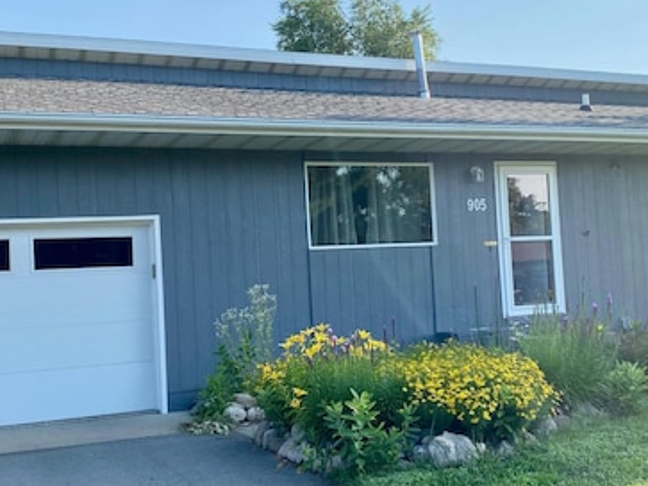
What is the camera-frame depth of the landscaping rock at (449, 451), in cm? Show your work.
Edges: (426, 451), (478, 451)
Physical size across the view ~ 35.1 cm
Size in pixels = 478 - 426 = 52 px
Focal length ~ 760 px
Distance from the camera = focal length * physical size / size in pixels = 760 * 35.1 / 52 = 513.0 cm
